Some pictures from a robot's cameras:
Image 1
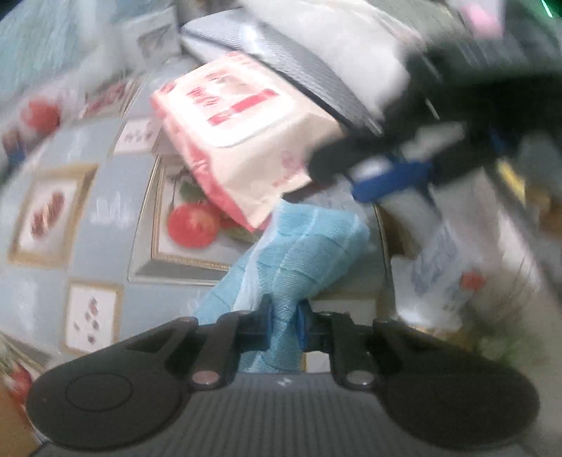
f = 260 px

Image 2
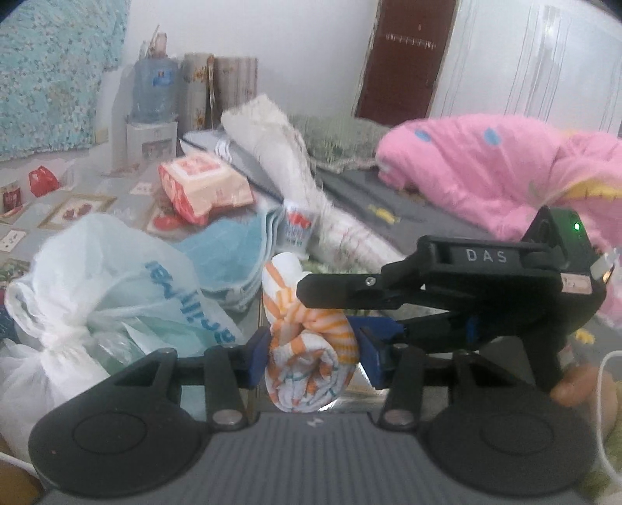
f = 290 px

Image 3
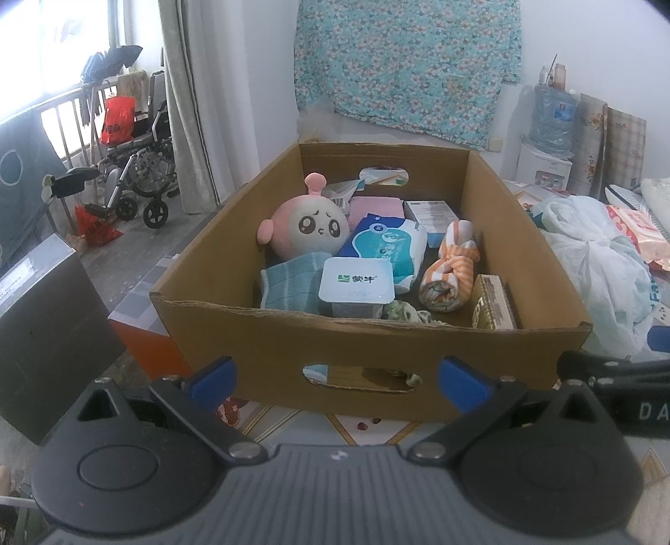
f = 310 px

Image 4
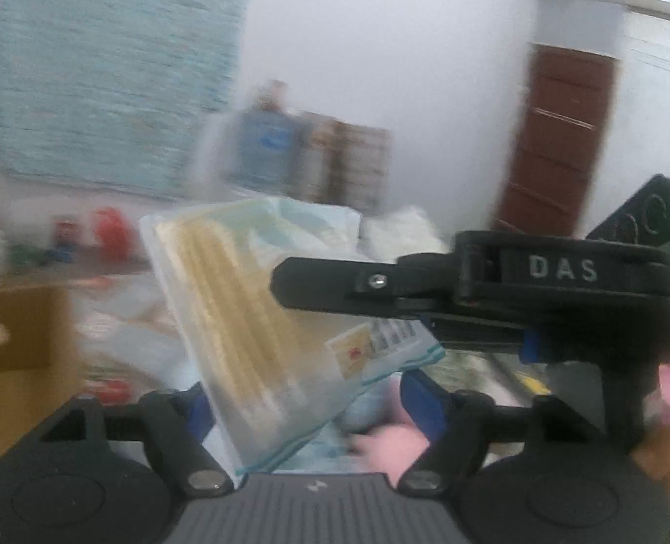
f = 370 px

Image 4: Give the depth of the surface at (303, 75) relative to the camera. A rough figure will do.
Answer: About 1680 mm
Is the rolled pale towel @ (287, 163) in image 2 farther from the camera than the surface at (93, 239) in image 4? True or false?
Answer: False
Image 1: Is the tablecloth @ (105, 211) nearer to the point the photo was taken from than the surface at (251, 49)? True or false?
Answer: True
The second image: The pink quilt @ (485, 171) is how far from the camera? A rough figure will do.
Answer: About 600 mm
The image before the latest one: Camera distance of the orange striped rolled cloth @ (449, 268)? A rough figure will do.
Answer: About 330 mm
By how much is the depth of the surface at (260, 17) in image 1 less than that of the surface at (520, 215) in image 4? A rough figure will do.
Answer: 2319 mm
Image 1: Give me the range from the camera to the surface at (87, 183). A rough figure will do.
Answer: About 228 mm
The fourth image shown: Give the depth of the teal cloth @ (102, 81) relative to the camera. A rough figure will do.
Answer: About 1277 mm
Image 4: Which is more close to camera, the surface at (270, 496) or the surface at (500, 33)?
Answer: The surface at (270, 496)
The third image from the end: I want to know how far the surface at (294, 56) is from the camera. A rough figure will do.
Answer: About 1869 mm
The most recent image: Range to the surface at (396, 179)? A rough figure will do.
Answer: About 2208 mm
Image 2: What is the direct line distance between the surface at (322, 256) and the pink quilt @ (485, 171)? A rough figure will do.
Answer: About 514 mm
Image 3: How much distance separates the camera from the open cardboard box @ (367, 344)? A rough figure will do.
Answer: About 173 mm
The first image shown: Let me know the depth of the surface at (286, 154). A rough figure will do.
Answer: About 192 mm
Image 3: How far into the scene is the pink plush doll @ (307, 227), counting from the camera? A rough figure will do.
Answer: About 344 mm
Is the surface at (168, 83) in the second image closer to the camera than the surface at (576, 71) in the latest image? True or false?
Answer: True
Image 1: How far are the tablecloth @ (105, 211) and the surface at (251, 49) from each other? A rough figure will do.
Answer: About 265 mm
